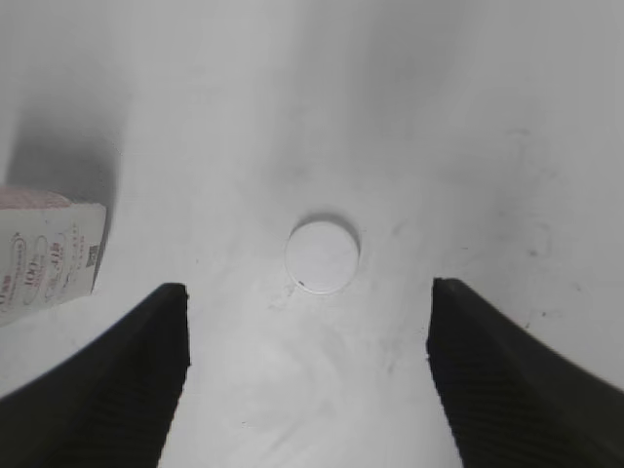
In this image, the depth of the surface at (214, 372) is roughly 0.264 m.
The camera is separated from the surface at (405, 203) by 0.245 m.
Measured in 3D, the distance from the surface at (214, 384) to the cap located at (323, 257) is 0.094 m.
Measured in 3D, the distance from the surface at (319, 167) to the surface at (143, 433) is 0.171 m.
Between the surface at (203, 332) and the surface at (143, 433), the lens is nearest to the surface at (143, 433).
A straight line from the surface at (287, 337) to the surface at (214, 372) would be 0.046 m long.
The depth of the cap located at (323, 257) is 0.251 m.
